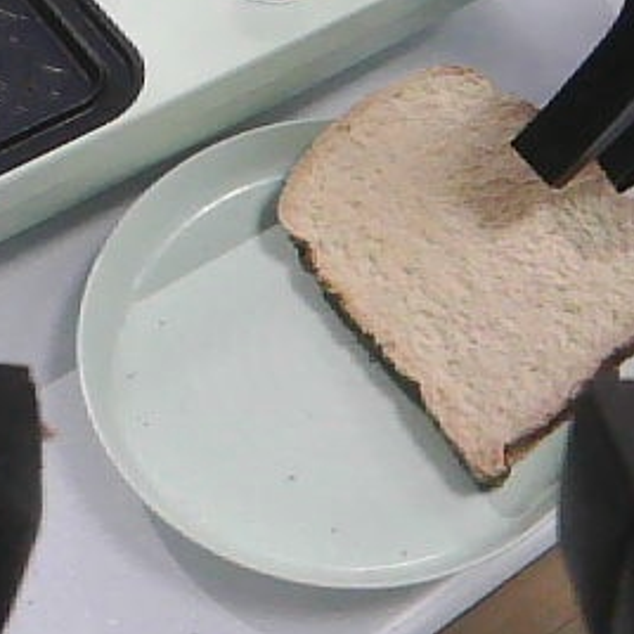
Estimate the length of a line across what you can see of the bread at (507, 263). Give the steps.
Real size ≈ 13.1 cm
Edges: (362, 103), (602, 368)
Apparent size = sqrt((602 - 362)^2 + (368 - 103)^2) = 358 px
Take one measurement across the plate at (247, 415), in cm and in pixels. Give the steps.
Real size ≈ 16.9 cm
Edges: (144, 194), (436, 579)
Apparent size = sqrt((436 - 144)^2 + (579 - 194)^2) = 483 px
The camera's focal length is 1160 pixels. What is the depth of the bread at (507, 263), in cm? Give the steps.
Depth = focal length * real size / apparent size = 1160 * 13.1 / 358 = 42.4 cm
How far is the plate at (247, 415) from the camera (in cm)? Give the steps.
Depth = focal length * real size / apparent size = 1160 * 16.9 / 483 = 40.6 cm
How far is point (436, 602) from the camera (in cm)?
35.1
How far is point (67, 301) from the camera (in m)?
0.42
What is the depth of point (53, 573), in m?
0.36
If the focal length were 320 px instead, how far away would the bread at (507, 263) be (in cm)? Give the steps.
Depth = focal length * real size / apparent size = 320 * 13.1 / 358 = 11.7 cm
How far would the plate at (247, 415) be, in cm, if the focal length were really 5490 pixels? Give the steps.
Depth = focal length * real size / apparent size = 5490 * 16.9 / 483 = 192.1 cm
